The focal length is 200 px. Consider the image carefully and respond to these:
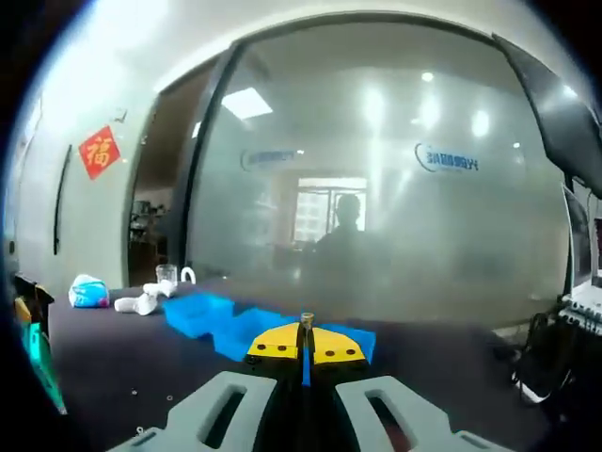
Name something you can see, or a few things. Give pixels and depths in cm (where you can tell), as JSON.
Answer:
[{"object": "blue bins", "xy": [198, 312]}, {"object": "small screw", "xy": [306, 323], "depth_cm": 11.2}]

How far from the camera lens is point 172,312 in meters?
0.34

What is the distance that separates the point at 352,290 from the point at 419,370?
0.34 m

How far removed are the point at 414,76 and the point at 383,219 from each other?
0.61 m

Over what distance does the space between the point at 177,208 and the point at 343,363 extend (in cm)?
96.5

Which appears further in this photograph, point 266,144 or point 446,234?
point 266,144

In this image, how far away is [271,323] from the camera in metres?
0.42

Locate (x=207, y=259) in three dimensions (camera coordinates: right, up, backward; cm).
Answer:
(-44.5, -11.5, -76.5)

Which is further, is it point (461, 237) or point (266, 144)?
point (266, 144)

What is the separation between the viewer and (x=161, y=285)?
0.50m

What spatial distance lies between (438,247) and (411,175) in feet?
0.77

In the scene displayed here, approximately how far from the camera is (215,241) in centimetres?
75.2

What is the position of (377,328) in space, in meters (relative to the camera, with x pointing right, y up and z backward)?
(0.186, -0.269, -0.495)

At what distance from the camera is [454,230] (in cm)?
49.6

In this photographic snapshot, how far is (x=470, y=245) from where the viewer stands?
0.48 m

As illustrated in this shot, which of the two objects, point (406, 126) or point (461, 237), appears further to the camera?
point (406, 126)

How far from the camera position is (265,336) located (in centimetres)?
8.9

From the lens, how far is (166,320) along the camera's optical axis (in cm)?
36.3
